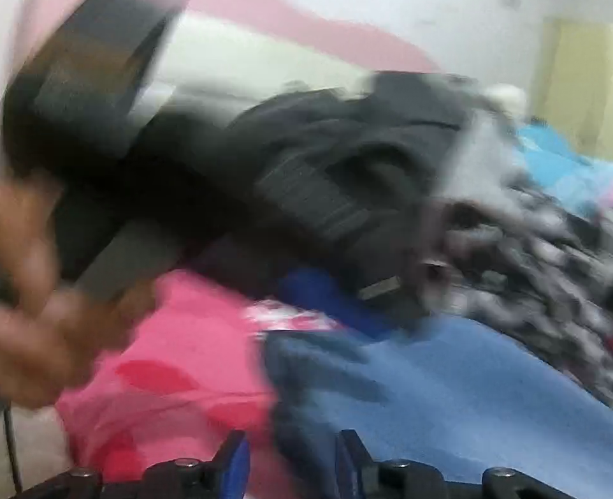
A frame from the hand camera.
Measure how far the point at (270, 493) and the point at (180, 294) are from each other. (in m)
=> ~0.251 metres
Is the point at (536, 123) farther from the camera than the point at (315, 187)?
=> yes
How far does the point at (270, 493) lie from the point of view of this shot (m)?
=> ~0.209 metres
Say how far the point at (315, 187) is from the point at (223, 166). (in m)
=> ~0.029 metres
What's the range from the camera to the point at (223, 166) (m)?
=> ~0.136 metres
Check whether the distance from the camera to the point at (300, 224) is below 0.2 metres.
=> yes
